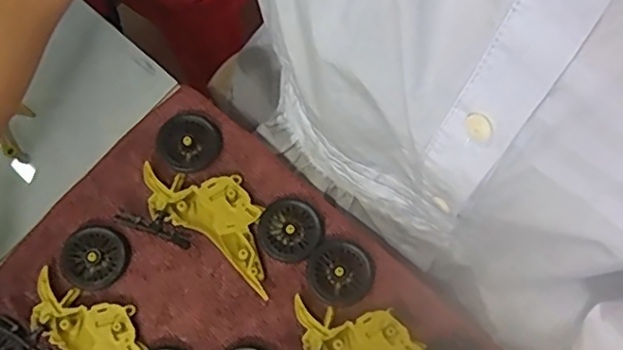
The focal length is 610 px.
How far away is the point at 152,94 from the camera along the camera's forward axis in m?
0.403

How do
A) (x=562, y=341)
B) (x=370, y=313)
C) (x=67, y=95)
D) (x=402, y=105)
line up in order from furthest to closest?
(x=67, y=95)
(x=370, y=313)
(x=562, y=341)
(x=402, y=105)

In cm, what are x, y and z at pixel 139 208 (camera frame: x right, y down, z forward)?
(-10.5, 2.0, 36.9)

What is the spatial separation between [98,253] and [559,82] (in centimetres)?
27.2

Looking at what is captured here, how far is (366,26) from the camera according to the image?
0.232 m

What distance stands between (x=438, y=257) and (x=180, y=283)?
0.558 ft

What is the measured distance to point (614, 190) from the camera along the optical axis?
203mm

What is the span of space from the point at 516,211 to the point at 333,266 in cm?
13.3

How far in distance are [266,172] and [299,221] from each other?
38 mm

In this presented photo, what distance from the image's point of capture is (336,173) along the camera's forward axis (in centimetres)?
38.7

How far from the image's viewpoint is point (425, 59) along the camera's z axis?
0.228 meters

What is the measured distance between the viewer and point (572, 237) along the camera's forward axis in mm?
230

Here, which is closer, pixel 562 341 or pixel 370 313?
pixel 562 341

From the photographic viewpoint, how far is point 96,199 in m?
0.373

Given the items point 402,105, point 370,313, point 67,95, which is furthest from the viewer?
point 67,95

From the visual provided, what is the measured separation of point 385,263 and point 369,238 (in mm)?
17

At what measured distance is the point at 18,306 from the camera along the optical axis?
0.358 m

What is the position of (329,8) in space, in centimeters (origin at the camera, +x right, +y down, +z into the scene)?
(0.7, -6.8, 24.5)

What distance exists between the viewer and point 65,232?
0.369m

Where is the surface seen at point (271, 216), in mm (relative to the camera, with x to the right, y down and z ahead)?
(-24, 25, 363)

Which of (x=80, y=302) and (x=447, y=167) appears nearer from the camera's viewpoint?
(x=447, y=167)

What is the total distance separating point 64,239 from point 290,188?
0.139 metres

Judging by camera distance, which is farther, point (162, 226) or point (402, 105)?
point (162, 226)
